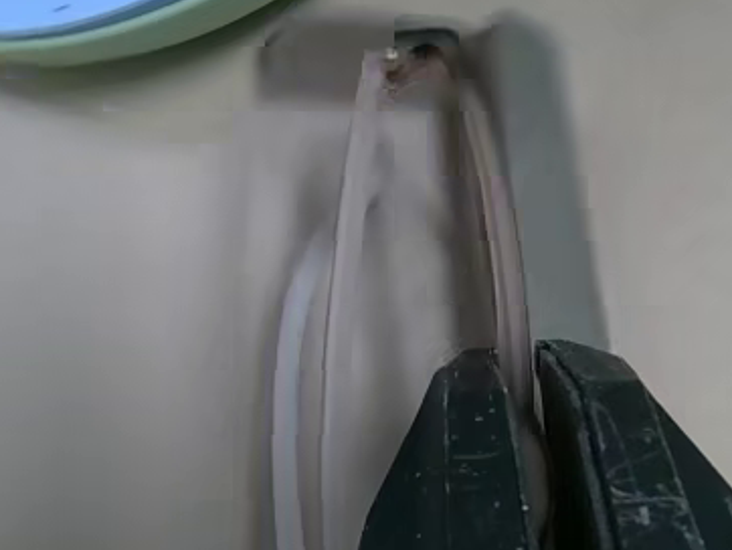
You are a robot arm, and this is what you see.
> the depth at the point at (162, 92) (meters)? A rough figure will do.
0.19m
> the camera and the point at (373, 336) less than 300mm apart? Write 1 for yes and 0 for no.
1
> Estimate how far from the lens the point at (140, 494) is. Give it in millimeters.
134mm
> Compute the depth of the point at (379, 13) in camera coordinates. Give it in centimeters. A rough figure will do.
18cm
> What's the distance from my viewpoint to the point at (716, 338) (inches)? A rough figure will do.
5in
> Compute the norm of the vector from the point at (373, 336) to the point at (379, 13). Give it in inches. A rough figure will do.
3in
